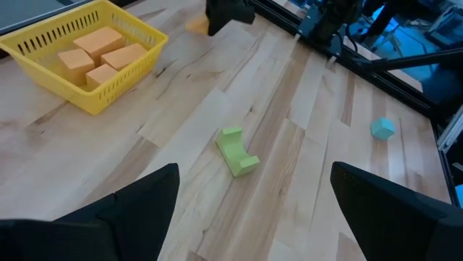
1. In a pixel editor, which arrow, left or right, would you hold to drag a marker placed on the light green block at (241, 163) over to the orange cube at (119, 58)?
left
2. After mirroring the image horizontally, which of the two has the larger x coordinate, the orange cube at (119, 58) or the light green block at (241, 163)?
the orange cube
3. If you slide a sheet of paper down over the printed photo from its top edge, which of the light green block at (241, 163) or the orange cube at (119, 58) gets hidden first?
the orange cube
